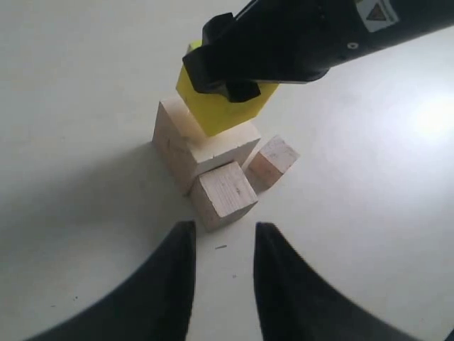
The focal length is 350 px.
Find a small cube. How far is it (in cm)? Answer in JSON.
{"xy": [223, 195], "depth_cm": 35.8}
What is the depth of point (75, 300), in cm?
32.1
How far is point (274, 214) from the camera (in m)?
0.419
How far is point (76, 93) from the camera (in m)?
0.427
